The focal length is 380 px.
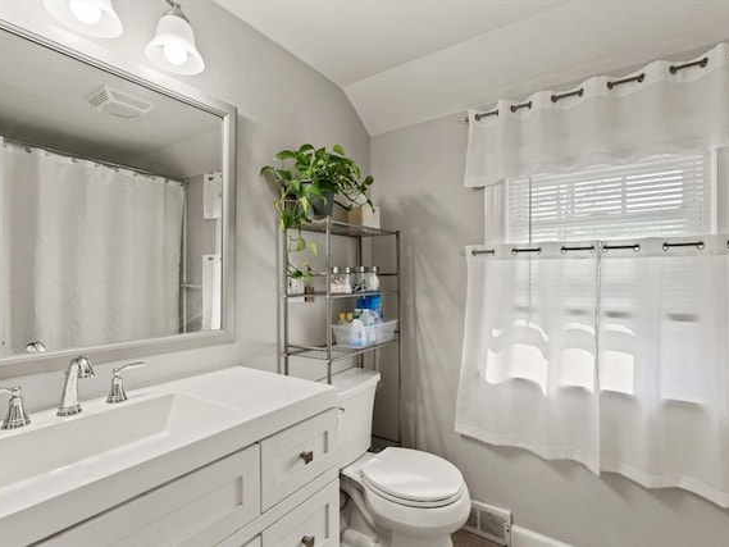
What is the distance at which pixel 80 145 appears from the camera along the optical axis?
1.11m

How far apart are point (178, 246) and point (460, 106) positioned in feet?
5.04

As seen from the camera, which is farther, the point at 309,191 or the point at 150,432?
the point at 309,191

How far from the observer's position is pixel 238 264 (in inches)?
60.0

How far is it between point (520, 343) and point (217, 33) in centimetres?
182

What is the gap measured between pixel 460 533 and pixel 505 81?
86.9 inches

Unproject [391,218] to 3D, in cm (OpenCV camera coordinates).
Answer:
(15, -32, 225)

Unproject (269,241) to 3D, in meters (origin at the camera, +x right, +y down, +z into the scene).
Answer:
(-0.41, -0.14, 1.66)

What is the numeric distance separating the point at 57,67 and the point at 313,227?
1.03m

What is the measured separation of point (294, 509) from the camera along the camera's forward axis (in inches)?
40.7

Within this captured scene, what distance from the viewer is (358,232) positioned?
6.84 ft

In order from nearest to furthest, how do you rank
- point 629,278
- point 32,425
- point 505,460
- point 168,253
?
point 32,425 < point 168,253 < point 629,278 < point 505,460

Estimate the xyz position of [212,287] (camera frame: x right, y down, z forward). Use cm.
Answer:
(-57, 5, 142)

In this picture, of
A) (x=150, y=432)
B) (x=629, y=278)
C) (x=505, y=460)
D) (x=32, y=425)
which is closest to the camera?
(x=32, y=425)

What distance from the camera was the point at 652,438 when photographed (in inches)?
59.4

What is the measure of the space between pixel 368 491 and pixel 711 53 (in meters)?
2.11

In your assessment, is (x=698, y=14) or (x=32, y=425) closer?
(x=32, y=425)

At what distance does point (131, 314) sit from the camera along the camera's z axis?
1.20 meters

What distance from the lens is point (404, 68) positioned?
6.40ft

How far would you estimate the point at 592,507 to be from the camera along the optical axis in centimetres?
166

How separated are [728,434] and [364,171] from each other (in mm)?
1976

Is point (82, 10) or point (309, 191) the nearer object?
point (82, 10)

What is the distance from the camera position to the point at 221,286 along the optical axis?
1451 millimetres
